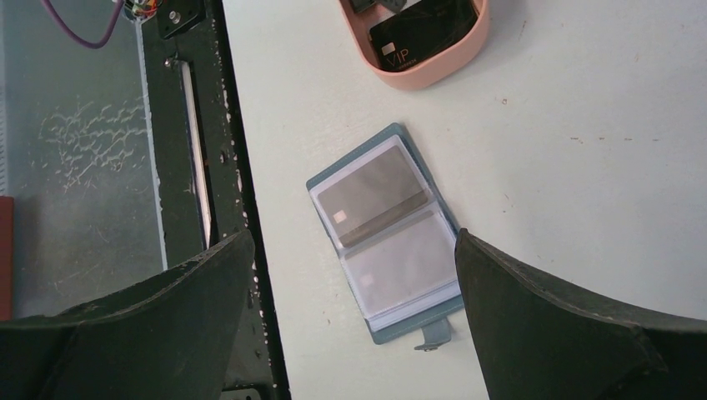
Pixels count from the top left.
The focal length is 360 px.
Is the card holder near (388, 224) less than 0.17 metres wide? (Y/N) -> Y.
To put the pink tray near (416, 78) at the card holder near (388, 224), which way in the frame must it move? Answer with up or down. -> Down.
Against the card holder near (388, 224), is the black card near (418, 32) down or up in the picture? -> Up.
